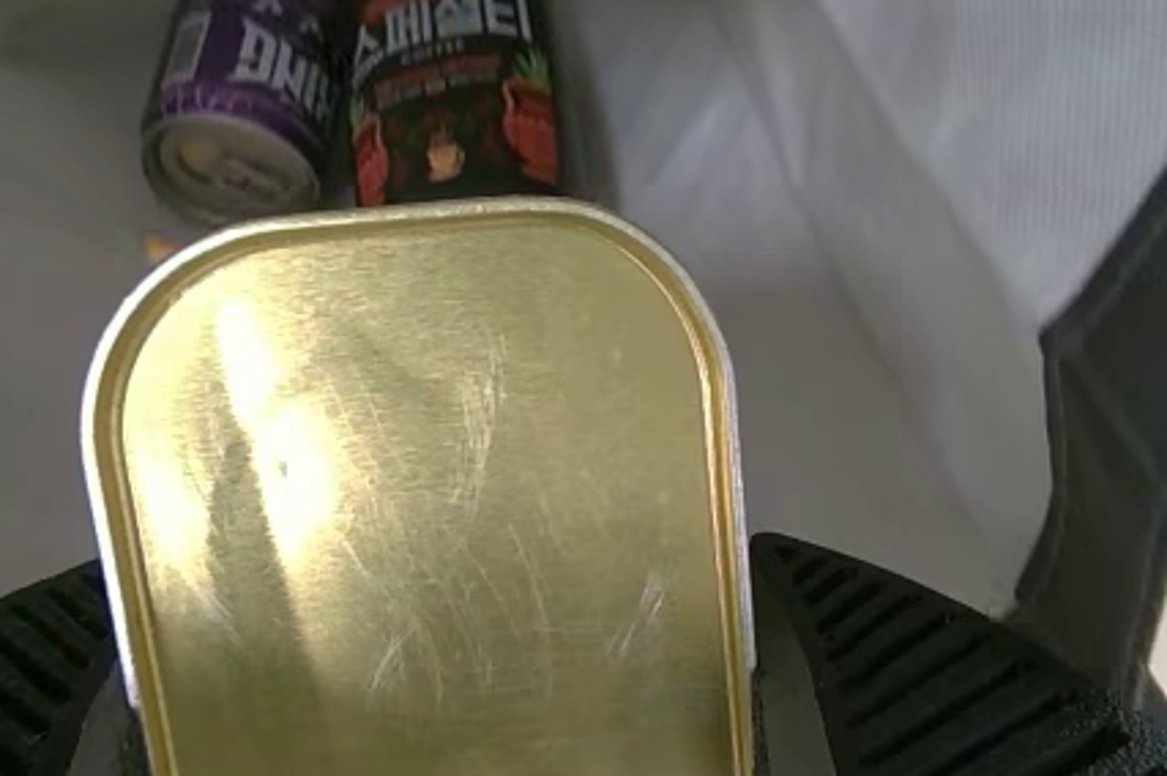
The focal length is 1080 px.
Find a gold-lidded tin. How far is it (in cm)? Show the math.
Location: (408, 452)
Edges: (141, 712), (751, 662)
Span in the image = sqrt((751 - 141)^2 + (712 - 662)^2) = 612 px
Actual span ≈ 5.3 cm
Depth = focal length * actual span / span in the image = 1080 * 5.3 / 612 = 9.4 cm
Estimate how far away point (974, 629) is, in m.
0.094
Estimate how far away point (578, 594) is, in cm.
9.5
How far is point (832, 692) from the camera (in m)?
0.089
